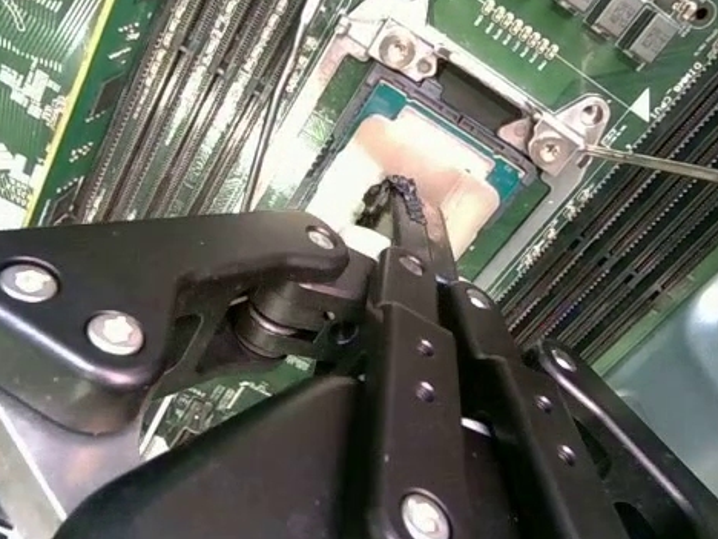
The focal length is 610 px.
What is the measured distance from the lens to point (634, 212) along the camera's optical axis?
169 millimetres

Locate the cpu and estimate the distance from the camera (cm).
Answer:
[462, 157], 15.7 cm

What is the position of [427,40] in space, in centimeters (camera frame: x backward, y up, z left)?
(-14.8, 5.6, -1.7)

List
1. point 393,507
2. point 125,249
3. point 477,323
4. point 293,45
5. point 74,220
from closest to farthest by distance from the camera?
point 393,507, point 125,249, point 477,323, point 293,45, point 74,220

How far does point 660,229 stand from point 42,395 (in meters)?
0.163

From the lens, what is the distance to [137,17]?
0.134 meters

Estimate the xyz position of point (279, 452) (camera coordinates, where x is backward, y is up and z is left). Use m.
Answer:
(-0.072, -0.022, 0.009)

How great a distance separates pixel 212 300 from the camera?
0.321 ft

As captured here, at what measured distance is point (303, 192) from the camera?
16.8cm

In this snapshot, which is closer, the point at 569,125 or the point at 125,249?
the point at 125,249

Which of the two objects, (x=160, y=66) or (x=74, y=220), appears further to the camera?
(x=74, y=220)

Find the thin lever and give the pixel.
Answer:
[712,172]

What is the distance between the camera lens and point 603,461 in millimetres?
110

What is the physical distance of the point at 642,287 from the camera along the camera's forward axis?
17.9cm

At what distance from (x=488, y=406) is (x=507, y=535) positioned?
0.085 ft

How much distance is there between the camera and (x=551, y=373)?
0.117 metres

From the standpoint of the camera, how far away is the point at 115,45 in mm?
131

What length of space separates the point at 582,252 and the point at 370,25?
3.43 inches

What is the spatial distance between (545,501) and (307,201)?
0.356ft
